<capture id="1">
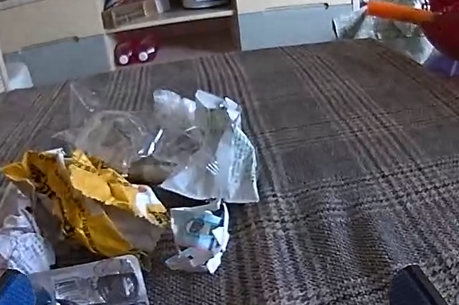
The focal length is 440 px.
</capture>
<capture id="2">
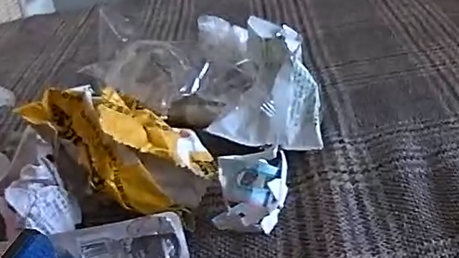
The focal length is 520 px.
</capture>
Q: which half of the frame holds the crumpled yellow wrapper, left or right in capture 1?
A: left
